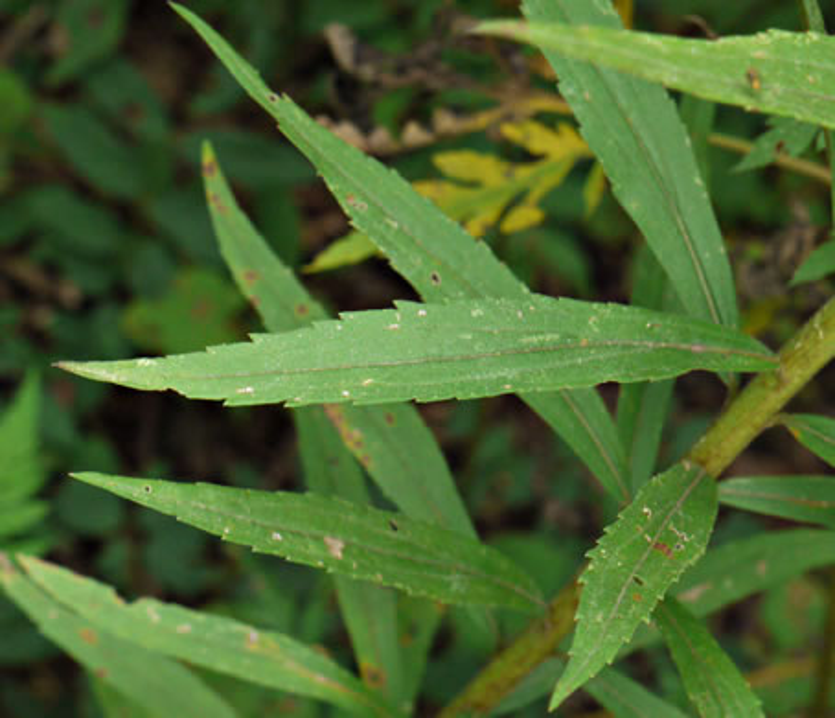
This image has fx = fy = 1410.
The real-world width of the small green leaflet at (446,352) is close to 0.013 m.
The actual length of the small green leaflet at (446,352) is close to 0.099 m.
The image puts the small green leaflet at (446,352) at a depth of 0.203 m.
